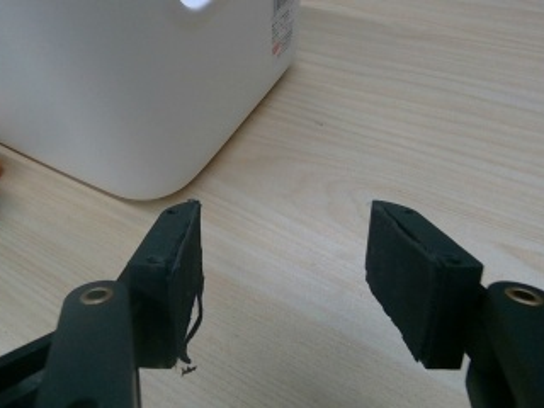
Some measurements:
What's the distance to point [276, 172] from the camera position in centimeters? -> 20.3
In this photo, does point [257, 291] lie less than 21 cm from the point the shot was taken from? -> yes
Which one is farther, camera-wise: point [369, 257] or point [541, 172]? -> point [541, 172]
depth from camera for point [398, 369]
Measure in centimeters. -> 14.3
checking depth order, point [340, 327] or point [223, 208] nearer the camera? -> point [340, 327]
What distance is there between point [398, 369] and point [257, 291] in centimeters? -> 6.3
